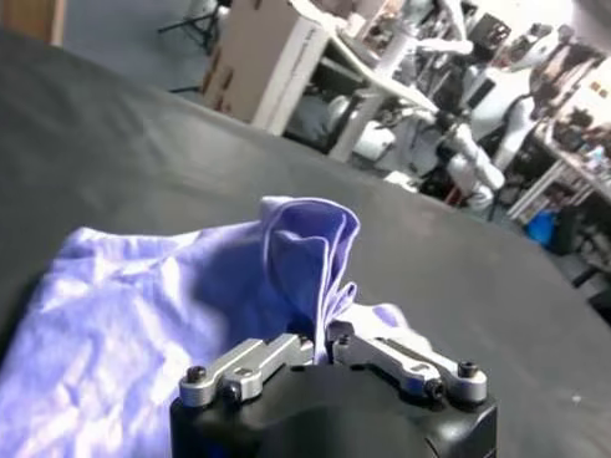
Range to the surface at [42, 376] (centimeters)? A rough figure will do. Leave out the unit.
22
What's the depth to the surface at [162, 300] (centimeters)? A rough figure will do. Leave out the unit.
29
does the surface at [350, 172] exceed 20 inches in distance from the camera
Yep.
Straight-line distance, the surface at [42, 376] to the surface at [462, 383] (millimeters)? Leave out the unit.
217
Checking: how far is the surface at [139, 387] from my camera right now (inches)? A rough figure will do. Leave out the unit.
10
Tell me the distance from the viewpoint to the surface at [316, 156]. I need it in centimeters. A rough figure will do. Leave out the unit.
66
